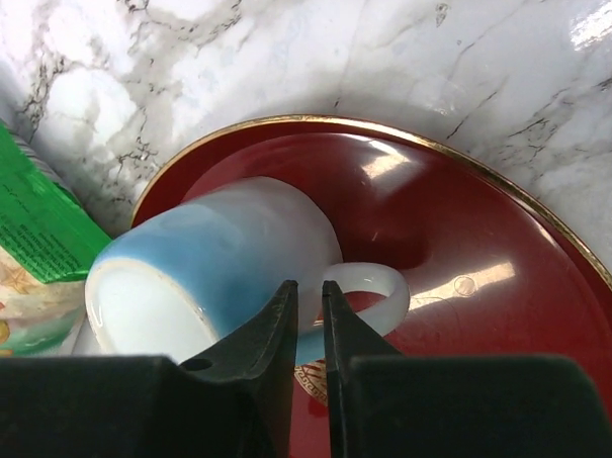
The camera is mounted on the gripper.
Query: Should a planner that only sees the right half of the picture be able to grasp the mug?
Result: no
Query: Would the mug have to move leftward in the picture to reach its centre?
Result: no
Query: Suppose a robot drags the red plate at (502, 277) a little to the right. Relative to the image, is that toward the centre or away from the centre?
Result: away from the centre
